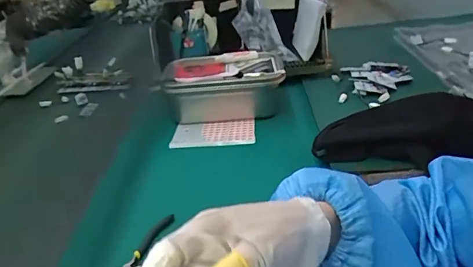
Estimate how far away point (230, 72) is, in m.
0.81
